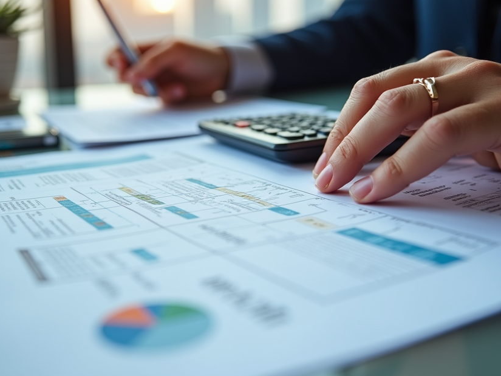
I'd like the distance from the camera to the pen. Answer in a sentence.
The distance from the camera to the pen is 77 cm.
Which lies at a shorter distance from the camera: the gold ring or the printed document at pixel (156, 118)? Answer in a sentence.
In the comparison between the gold ring and the printed document at pixel (156, 118), the closer to the camera is the gold ring.
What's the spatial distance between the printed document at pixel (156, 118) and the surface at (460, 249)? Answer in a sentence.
The surface at (460, 249) lies at a distance from the printed document at pixel (156, 118) of about 33 cm.
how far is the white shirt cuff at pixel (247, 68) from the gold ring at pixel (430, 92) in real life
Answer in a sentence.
Measured point to point, the gold ring at pixel (430, 92) and the white shirt cuff at pixel (247, 68) are 34 cm apart.
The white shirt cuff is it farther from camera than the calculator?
yes
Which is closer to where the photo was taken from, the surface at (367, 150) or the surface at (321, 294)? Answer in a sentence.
Of the surface at (367, 150) and the surface at (321, 294), nearest the camera position is the surface at (321, 294).
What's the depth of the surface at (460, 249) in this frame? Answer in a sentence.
The estimated depth of the surface at (460, 249) from the camera is 42 cm.
